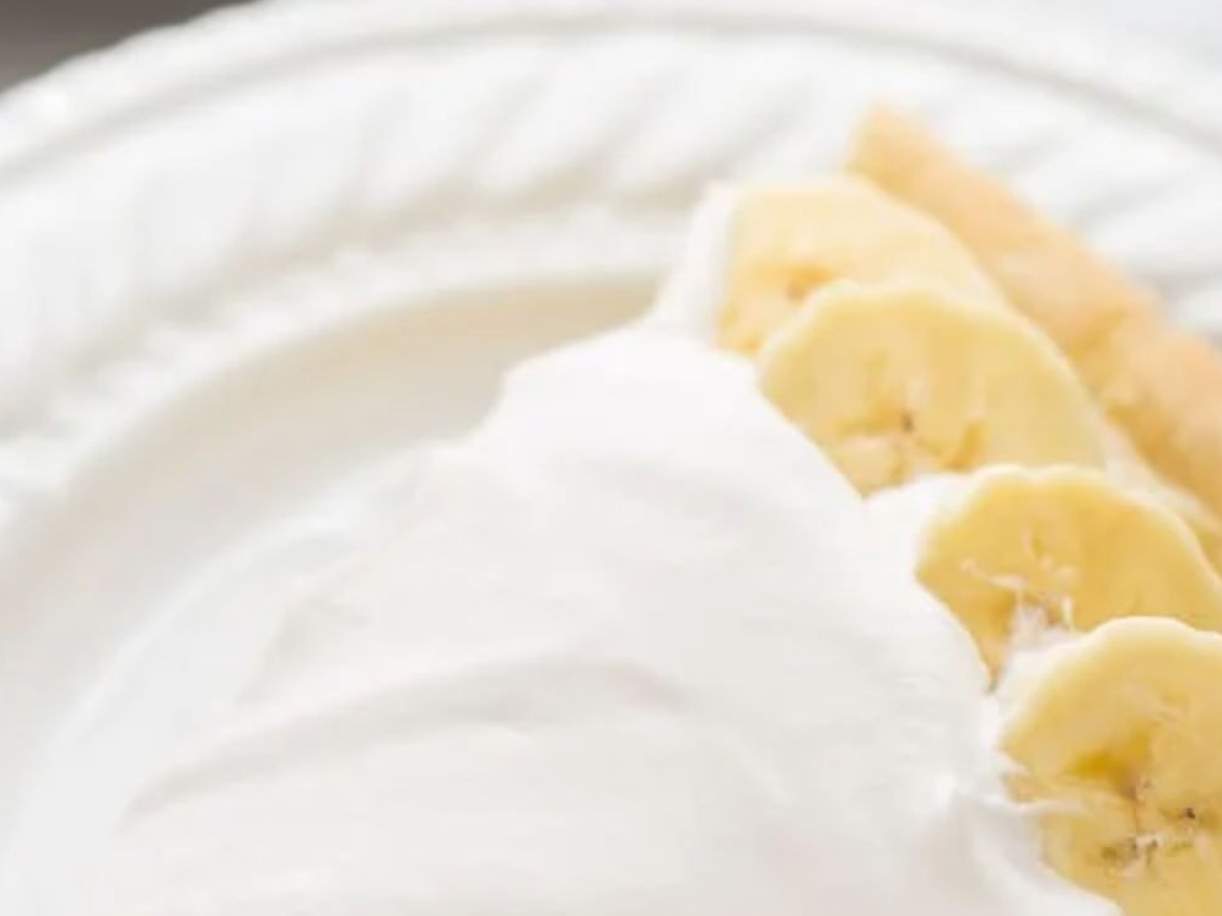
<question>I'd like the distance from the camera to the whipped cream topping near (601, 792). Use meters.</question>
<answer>roughly 0.335 meters</answer>
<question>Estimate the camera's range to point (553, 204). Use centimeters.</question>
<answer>roughly 40.5 centimeters</answer>
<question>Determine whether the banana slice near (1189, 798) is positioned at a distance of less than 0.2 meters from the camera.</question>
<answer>no</answer>
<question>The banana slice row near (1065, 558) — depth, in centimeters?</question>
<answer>roughly 34.3 centimeters</answer>
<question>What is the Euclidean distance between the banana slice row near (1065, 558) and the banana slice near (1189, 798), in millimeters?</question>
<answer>roughly 23 millimeters</answer>
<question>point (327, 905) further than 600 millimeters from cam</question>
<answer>no</answer>
